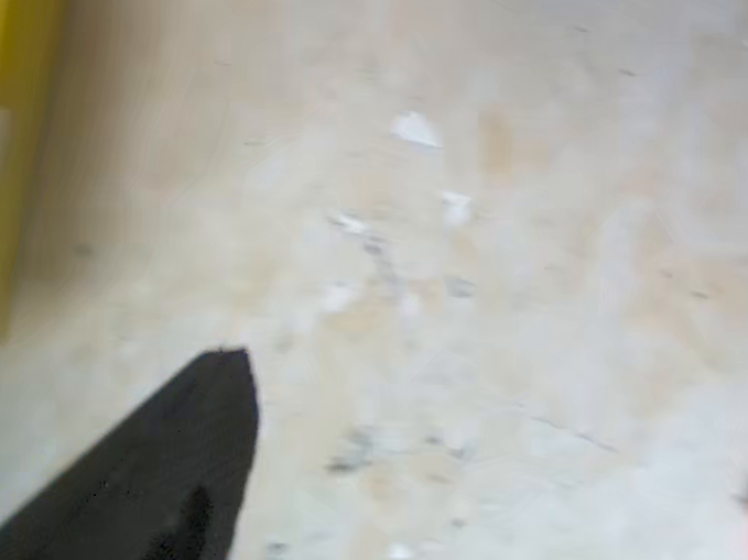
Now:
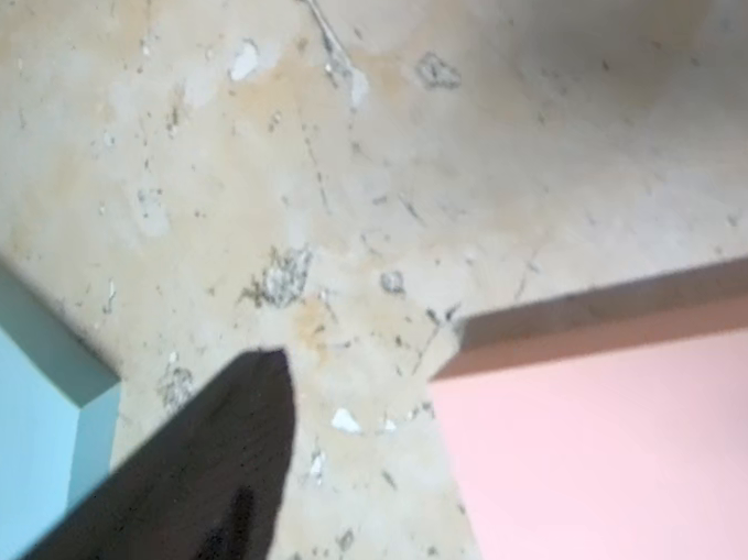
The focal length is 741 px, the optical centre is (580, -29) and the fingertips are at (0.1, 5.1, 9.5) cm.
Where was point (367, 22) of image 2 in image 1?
[415, 261]
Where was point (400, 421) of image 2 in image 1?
[438, 541]
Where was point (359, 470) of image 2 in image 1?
out of view
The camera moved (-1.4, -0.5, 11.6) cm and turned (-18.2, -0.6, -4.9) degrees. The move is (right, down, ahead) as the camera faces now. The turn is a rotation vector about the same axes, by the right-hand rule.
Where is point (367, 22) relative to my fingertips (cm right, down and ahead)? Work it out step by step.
Same point in image 1: (415, 261)
Lens distortion: small
Corrected for the turn = (415, 261) rotated by (18.2, 0.6, 4.9) degrees = (421, -1)
Parallax in x = 421 - 367 = 54 px
Pixels from centre = 421 - 580 = -159 px
Depth = (focal length * move right - pixels from centre * move ahead) / parallax = (741 * (-1.4) - (-159) * 11.6) / 54 = (-1037.4 - (-1844.4)) / 54 = 807 / 54 = 14.9 cm
Right of the camera = (x - centre x) * depth / focal length = (367 - 580) * 14.9 / 741 = -4.3 cm
Down from the camera = (y - centre y) * depth / focal length = (22 - (-29)) * 14.9 / 741 = 1.0 cm
Offset = (right, down, depth) - fingertips = (-4.3, 1.0, 14.9) - (0.1, 5.1, 9.5) = (-4.4, -4.1, 5.4) cm
Is that point where the fingertips would close? no
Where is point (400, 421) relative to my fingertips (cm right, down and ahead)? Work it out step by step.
Same point in image 1: (438, 541)
Lens distortion: small, but non-square pixels can throw off triangulation
Depth ≈ 15.2 cm
Right of the camera ≈ -3.7 cm
Down from the camera ≈ 8.7 cm
Offset = (right, down, depth) - fingertips = (-3.7, 8.7, 15.2) - (0.1, 5.1, 9.5) = (-3.8, 3.6, 5.7) cm
Is that point where the fingertips would close? no
